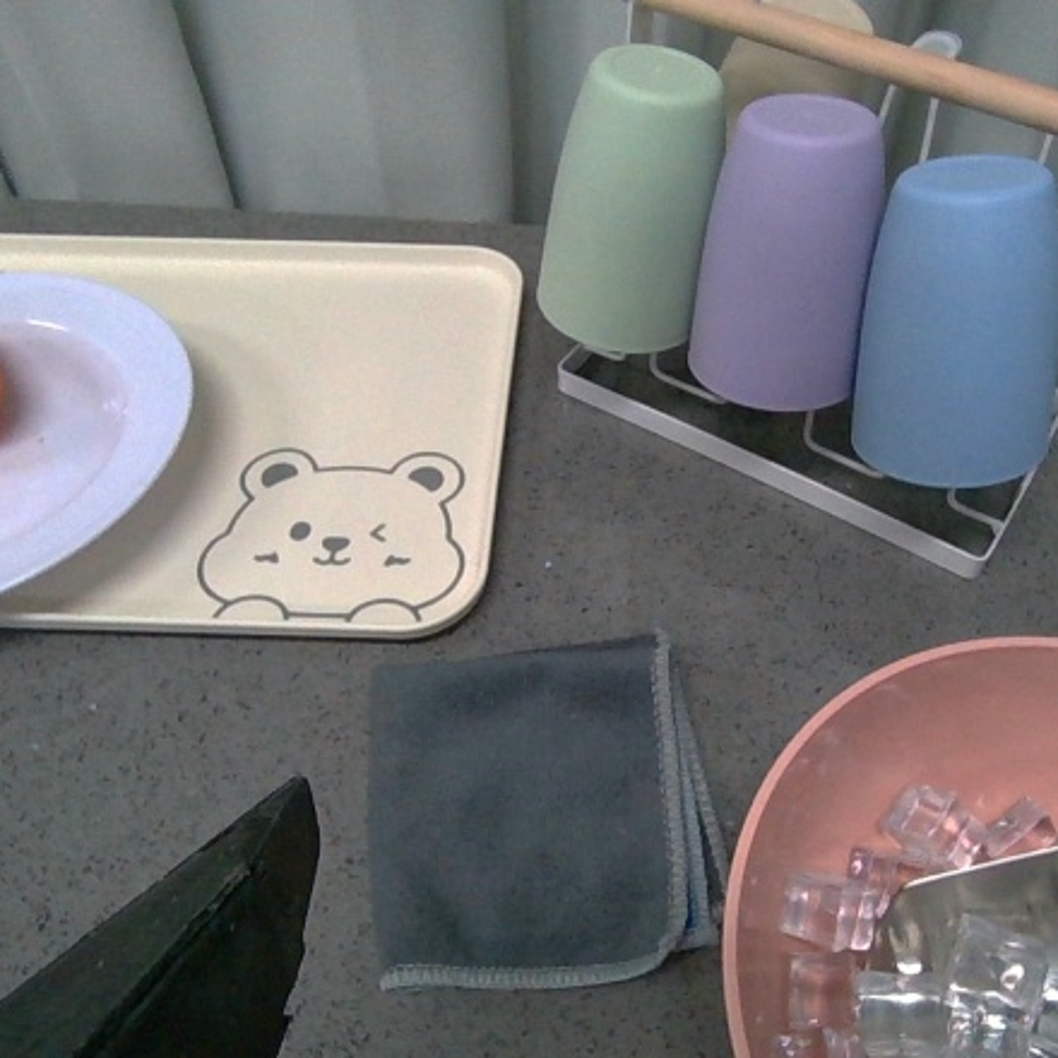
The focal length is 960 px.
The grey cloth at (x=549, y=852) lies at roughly 33.6 cm from the camera.
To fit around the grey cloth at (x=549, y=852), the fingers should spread 12.2 cm.
